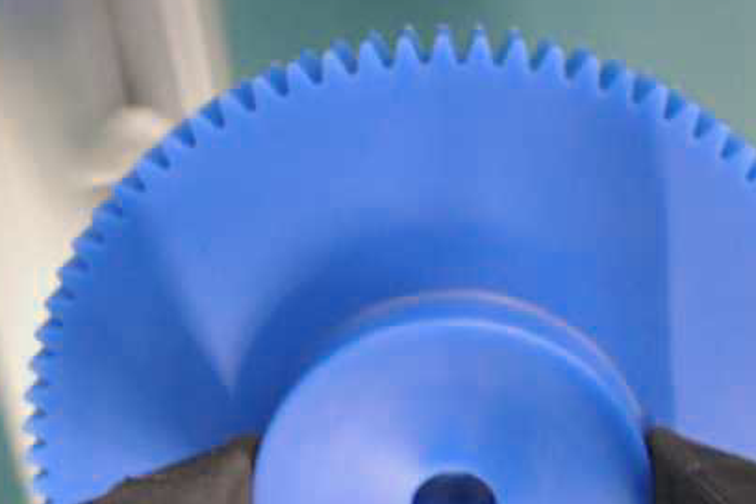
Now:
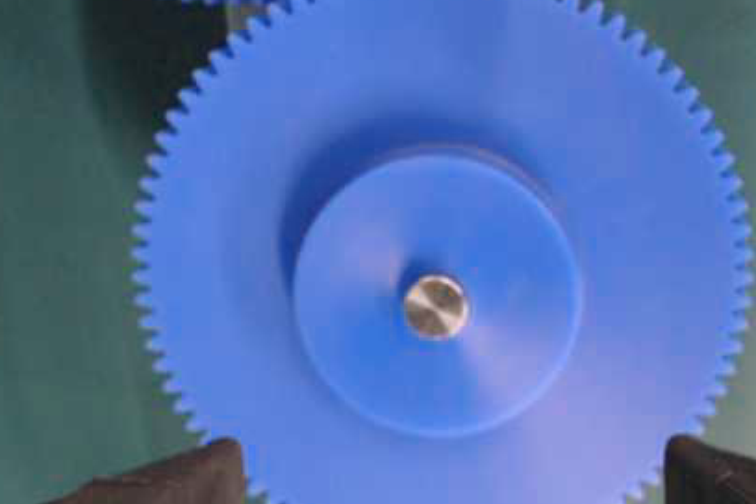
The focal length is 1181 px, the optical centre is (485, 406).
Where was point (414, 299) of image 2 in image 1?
moved
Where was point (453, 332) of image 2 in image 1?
moved
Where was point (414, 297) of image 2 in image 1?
moved
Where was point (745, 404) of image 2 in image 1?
hidden
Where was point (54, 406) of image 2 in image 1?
out of view
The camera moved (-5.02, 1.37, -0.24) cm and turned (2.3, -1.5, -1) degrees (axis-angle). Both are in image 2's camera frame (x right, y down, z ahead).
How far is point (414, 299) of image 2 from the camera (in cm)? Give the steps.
In image 1: it moved, so can't triangulate
Depth ≈ 21.8 cm
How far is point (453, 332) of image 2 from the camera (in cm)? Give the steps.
In image 1: it moved, so can't triangulate
Depth ≈ 22.1 cm
